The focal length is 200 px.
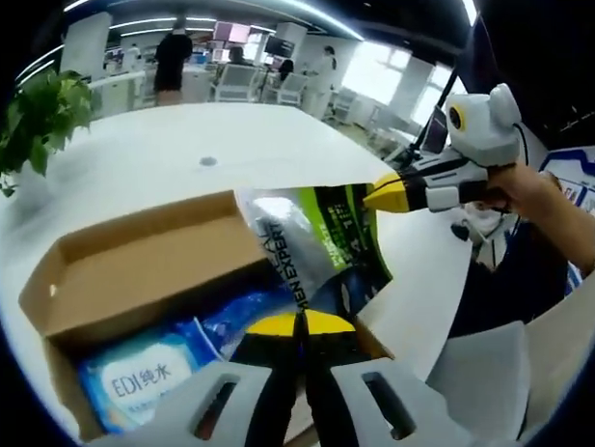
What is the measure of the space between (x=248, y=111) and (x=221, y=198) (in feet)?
2.259

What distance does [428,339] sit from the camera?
0.251 meters

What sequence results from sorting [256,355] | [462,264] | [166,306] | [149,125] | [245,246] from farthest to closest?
1. [149,125]
2. [462,264]
3. [245,246]
4. [166,306]
5. [256,355]

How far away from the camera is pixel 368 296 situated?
17.5 cm

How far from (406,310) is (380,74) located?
5423mm

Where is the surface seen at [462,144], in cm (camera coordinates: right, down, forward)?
(16.3, -7.8, 14.1)

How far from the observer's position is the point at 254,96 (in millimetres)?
2821

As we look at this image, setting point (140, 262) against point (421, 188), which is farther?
point (140, 262)

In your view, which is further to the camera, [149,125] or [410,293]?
[149,125]

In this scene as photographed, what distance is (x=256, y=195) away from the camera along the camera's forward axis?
0.143m

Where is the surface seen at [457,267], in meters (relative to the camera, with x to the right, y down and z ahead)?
(0.433, 0.122, 0.418)

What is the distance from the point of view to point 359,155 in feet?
2.438

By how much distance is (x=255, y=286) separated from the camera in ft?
0.637

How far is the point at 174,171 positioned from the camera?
36.8 centimetres

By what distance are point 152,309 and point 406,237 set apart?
19.39 inches

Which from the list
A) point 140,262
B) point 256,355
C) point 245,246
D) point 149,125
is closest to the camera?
point 256,355

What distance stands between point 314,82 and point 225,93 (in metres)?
1.776

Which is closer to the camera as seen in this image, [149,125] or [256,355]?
[256,355]

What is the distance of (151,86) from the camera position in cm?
163.1

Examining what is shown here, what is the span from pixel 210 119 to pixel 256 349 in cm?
76.5

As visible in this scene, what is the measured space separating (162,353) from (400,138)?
247.1cm

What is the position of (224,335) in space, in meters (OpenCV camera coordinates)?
(-0.066, 0.100, 0.155)

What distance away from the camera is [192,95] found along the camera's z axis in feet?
6.876
